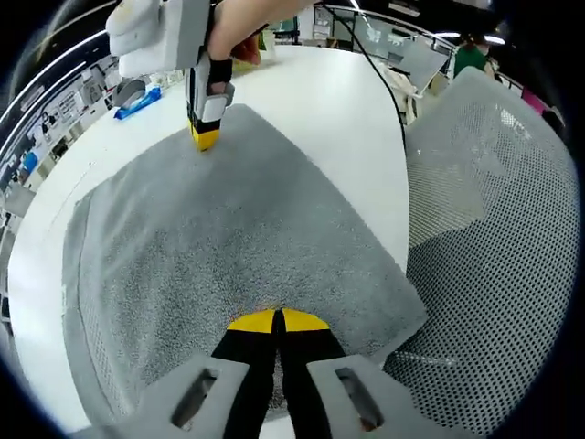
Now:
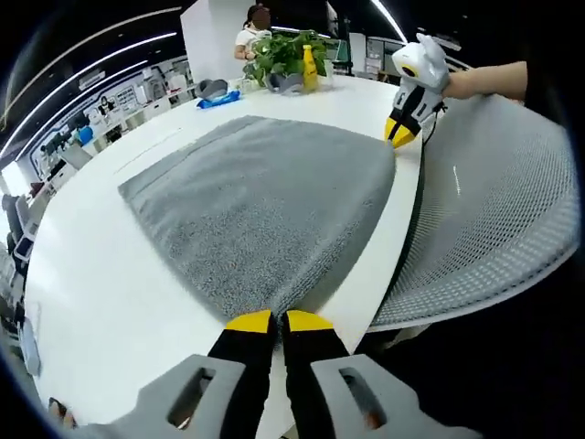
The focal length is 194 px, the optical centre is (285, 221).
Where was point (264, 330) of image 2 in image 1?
on the gripper
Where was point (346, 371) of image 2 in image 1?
on the gripper
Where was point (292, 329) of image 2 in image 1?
on the gripper
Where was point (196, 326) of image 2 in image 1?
out of view
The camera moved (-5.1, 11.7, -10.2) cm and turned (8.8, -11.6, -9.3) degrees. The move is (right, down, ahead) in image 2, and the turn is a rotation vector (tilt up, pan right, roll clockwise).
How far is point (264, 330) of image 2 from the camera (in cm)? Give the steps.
Same point in image 1: it moves with the camera, so can't triangulate
Depth by eye ~ 8.2 cm
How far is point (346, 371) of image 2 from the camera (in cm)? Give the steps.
Same point in image 1: it moves with the camera, so can't triangulate
Depth by eye ~ 5.0 cm
